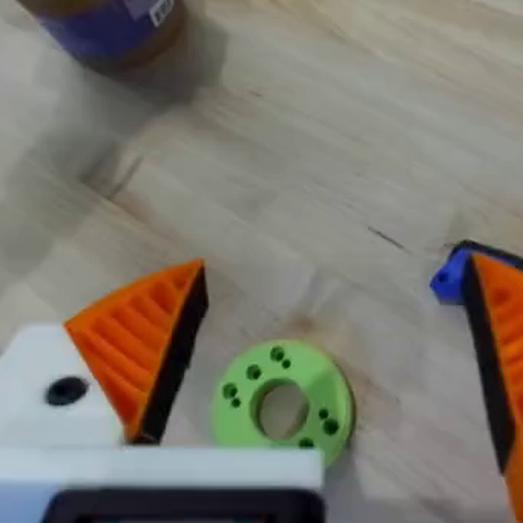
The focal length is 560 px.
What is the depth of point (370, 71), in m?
0.466
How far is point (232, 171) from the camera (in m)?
0.449
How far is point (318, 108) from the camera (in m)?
0.460
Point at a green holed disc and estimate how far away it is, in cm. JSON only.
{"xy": [281, 362], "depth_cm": 35.9}
